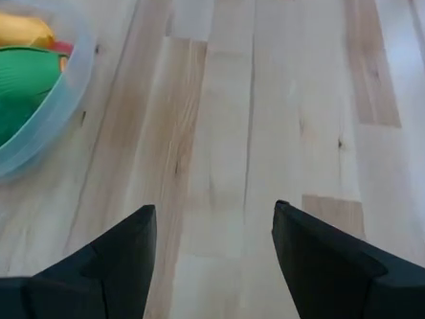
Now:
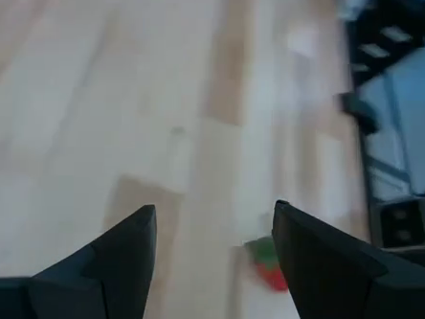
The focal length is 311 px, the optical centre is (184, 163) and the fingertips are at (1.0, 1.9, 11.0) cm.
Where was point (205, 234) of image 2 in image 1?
[393, 236]
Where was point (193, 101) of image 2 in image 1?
[344, 113]
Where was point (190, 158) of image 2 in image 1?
[357, 168]
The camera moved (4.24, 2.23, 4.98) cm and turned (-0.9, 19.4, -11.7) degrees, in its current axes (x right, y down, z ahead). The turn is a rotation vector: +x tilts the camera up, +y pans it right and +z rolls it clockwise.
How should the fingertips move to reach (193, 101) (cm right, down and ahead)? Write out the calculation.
Match in image 1: (344, 113)
Lens distortion: small
Corrected for the turn = (344, 113) rotated by (0.9, -19.4, 11.7) degrees = (234, 134)
Parallax in x = 234 - 193 = 41 px
Pixels from centre = 234 - 184 = 50 px
Depth = (focal length × move right - pixels from centre × move ahead) / parallax = (311 × 4.24 - 50 × 4.98) / 41 = (1318.64 - 249) / 41 = 1069.64 / 41 = 26.1 cm
Right of the camera = (x - centre x) × depth / focal length = (193 - 184) × 26.1 / 311 = 0.8 cm
Down from the camera = (y - centre y) × depth / focal length = (101 - 163) × 26.1 / 311 = -5.2 cm
From the fingertips = (right, down, depth) - fingertips = (0.8, -5.2, 26.1) - (1.0, 1.9, 11.0) = (-0.2, -7.1, 15.1) cm
Would the fingertips close on that exact spot? no
